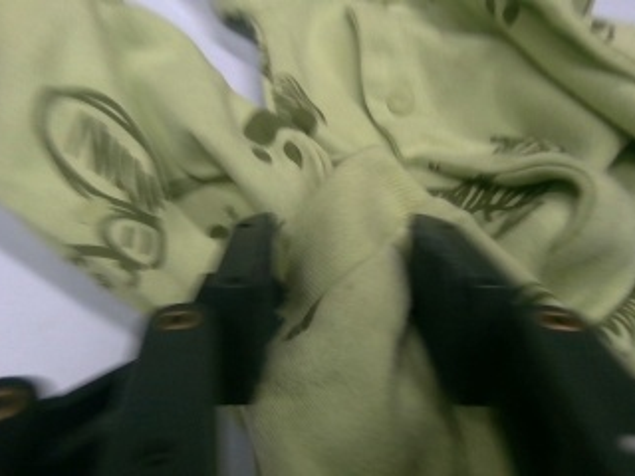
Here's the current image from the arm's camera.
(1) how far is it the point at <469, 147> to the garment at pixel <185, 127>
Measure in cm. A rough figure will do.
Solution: 9cm
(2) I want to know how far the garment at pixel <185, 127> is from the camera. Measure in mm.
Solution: 112mm
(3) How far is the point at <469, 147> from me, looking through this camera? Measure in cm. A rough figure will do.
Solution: 14cm
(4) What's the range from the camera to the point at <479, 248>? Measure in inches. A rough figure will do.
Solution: 3in
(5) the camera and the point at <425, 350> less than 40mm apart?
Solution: Nope
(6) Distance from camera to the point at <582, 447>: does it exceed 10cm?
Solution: Nope
